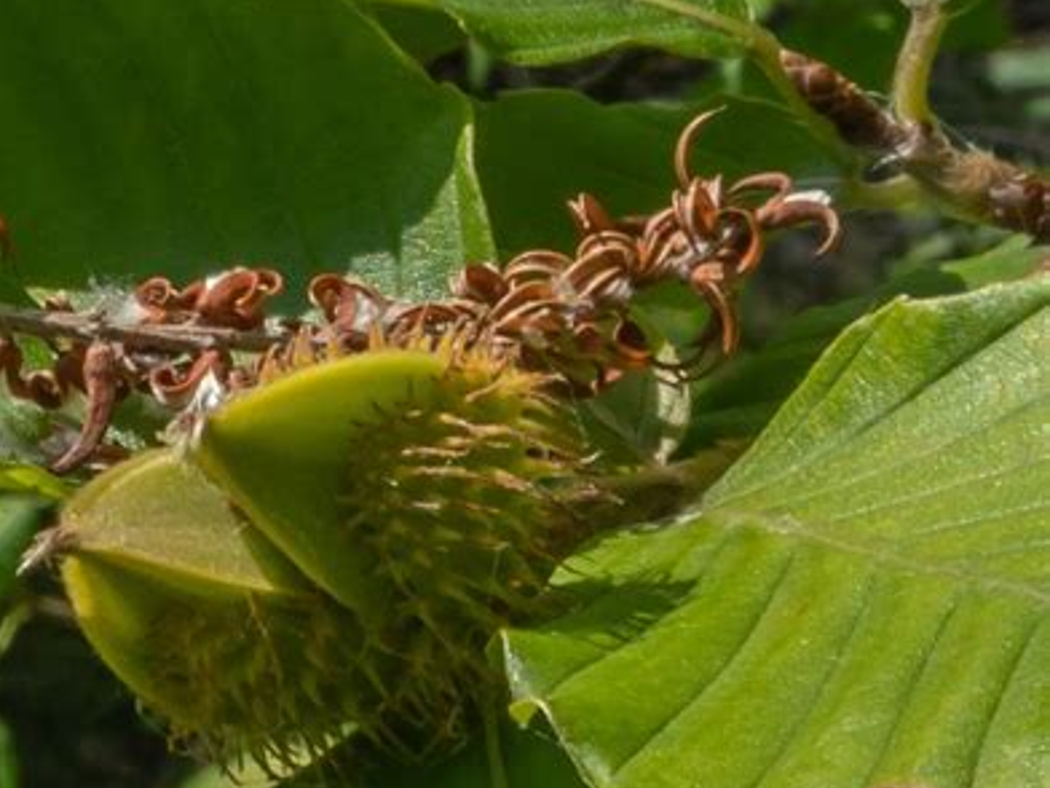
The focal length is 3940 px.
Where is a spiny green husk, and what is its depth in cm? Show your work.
Position in the image: (354, 523)
Opposite edges: (103, 652), (579, 448)
Size in the image = √((579 - 103)² + (652 - 448)²) = 518 px
Actual size ≈ 2.0 cm
Distance = focal length · actual size / size in the image = 3940 · 2.0 / 518 = 15.2 cm
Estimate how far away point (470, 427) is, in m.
0.156
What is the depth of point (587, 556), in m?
0.158
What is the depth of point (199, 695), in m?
0.156
